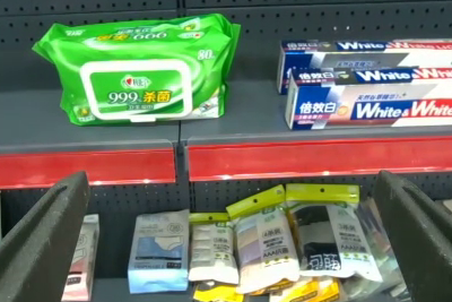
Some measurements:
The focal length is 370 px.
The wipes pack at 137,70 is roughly 0.111 meters across.
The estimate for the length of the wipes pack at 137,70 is 0.185 meters.
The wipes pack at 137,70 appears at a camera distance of 0.388 meters.
